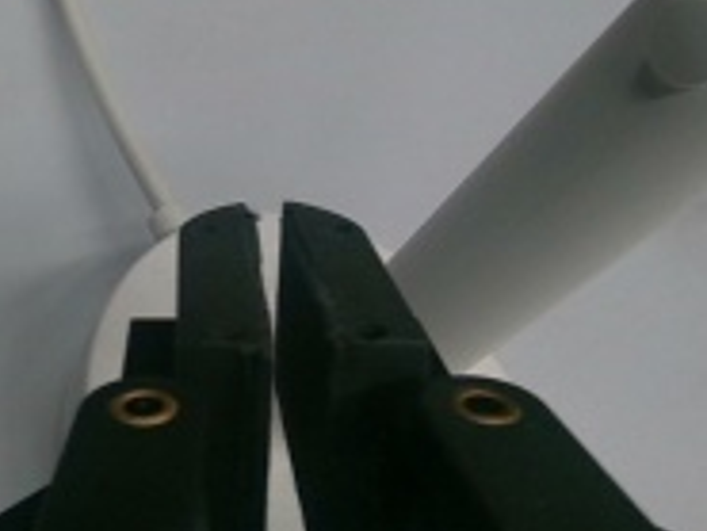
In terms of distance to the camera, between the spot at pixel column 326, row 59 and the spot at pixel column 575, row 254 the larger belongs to the spot at pixel column 326, row 59.
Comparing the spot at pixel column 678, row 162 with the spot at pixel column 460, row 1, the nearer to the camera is the spot at pixel column 678, row 162.
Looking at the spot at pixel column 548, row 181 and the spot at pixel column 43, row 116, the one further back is the spot at pixel column 43, row 116.
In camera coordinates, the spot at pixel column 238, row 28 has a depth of 11 in.
